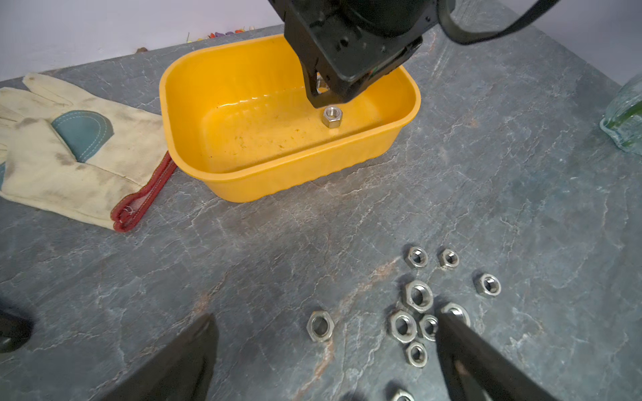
(1) To center the worn work glove at (88,166) on the gripper's axis, what sideways and vertical motion is required? (in millimetres) Tell me briefly.
Solution: Shift 240 mm to the left and 11 mm up.
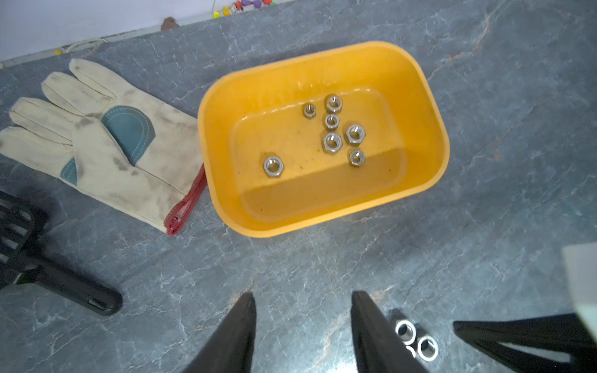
(2) To center the nut at (332,140) on the gripper's axis, what sideways and vertical motion is required? (in millimetres) Tell me briefly.
Solution: Shift 42 mm to the right and 11 mm up.
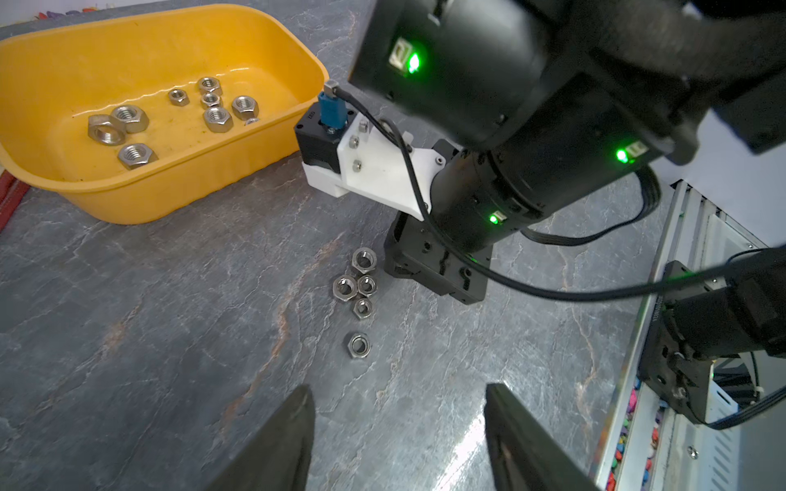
(3) To center the nut at (105,131) on the gripper's axis, what sideways and vertical motion is required? (in millimetres) Tell me briefly.
Solution: Shift 267 mm to the left and 58 mm up.
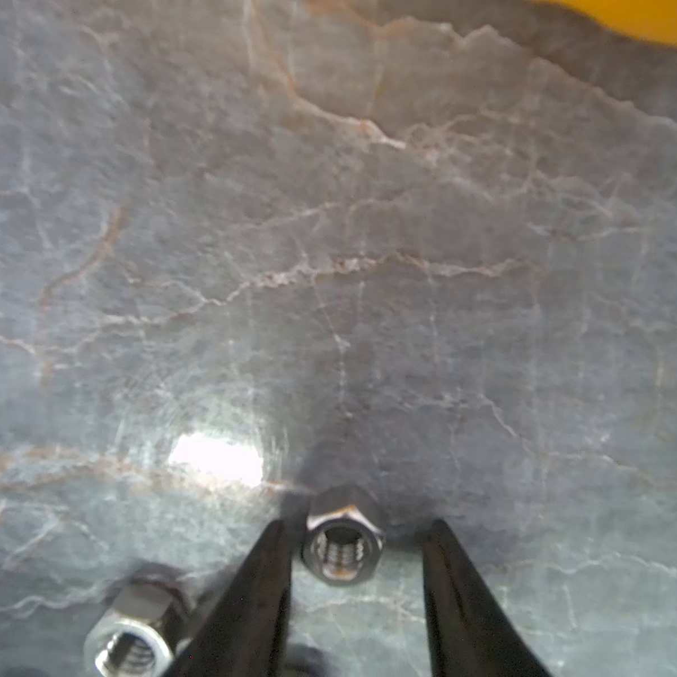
(4) To center the nut at (348,520) on the gripper's axis, what sideways and vertical motion is required? (in millimetres) Tell me briefly.
Solution: Shift 1 mm to the left and 10 mm up.
